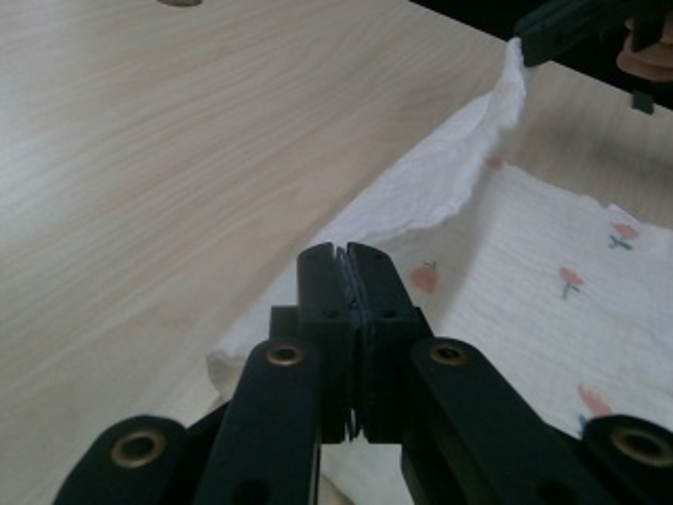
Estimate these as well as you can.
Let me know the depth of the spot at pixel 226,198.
25.8 centimeters
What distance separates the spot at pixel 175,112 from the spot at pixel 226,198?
9.2 centimeters
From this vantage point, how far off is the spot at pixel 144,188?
24.8 centimeters
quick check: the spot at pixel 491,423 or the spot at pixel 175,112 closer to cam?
The spot at pixel 491,423
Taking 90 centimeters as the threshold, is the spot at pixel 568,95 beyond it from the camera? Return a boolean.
False
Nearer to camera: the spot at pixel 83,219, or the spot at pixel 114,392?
The spot at pixel 114,392
